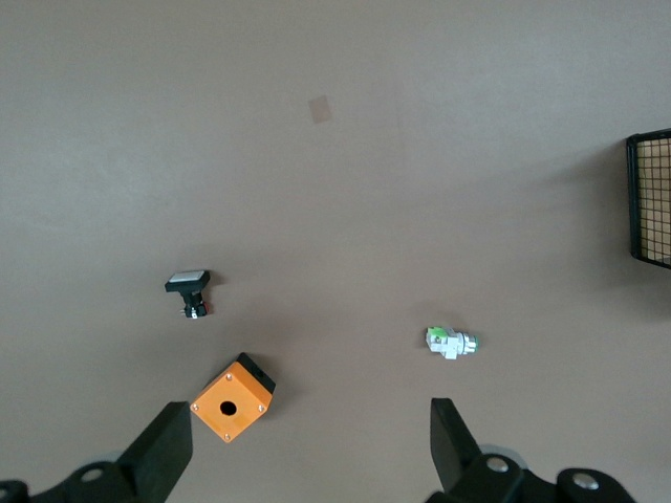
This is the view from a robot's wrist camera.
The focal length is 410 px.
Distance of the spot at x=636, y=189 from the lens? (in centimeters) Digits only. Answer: 50.4
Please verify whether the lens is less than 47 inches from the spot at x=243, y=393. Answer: Yes
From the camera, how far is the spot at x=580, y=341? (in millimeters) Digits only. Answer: 555
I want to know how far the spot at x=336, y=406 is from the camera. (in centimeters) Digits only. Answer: 58.8
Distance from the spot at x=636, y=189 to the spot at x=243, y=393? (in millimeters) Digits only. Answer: 558
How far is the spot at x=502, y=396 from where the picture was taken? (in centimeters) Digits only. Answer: 57.7
